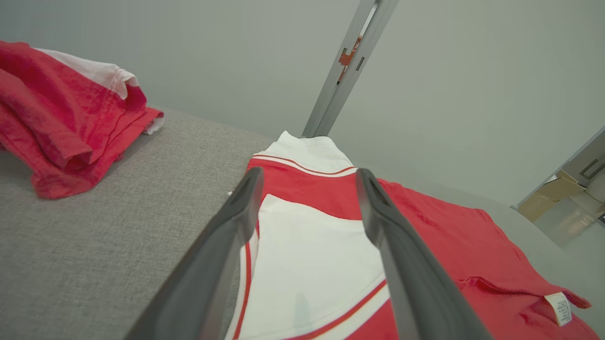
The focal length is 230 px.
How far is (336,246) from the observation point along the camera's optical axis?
0.206m

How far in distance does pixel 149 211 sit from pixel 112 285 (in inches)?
2.26

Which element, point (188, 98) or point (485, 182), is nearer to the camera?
point (188, 98)

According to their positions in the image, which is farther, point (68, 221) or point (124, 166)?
point (124, 166)

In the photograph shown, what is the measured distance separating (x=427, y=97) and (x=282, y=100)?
0.409 metres

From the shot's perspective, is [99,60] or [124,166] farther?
[99,60]

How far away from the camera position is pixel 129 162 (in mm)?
205

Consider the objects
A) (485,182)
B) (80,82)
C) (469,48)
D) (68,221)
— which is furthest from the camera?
(485,182)

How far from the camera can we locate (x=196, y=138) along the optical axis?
0.902 feet

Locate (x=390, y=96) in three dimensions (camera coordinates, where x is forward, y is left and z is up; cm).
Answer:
(63.4, -24.3, 18.1)

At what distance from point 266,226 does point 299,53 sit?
47.3 centimetres

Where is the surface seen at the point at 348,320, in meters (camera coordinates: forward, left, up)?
(0.158, -0.032, -0.112)

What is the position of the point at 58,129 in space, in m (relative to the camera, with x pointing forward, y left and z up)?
(0.141, 0.158, 0.021)

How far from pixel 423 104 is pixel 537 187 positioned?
754mm

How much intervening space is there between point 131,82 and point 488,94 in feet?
2.776

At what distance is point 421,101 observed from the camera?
65.2 centimetres

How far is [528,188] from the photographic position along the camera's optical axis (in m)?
0.925

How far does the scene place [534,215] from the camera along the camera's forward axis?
48.31 inches

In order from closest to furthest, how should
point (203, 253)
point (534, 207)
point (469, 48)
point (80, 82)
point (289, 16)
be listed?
point (203, 253) < point (80, 82) < point (289, 16) < point (469, 48) < point (534, 207)

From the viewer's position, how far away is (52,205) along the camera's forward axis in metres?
0.150

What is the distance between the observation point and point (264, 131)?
659 mm

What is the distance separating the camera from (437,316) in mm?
50

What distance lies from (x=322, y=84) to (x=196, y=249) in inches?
23.02
